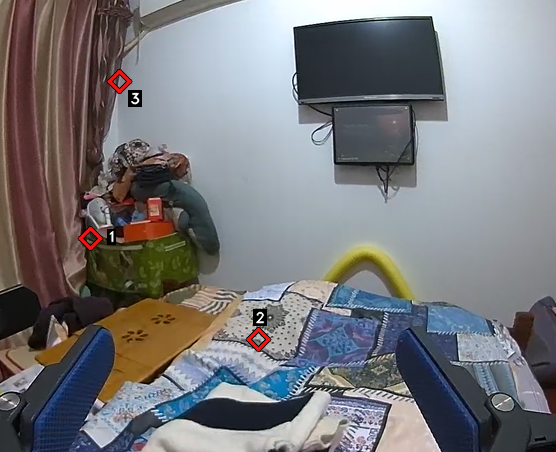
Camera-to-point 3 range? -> Roughly 2.08 m.
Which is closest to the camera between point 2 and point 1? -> Point 2.
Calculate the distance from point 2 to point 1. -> Roughly 1.41 m.
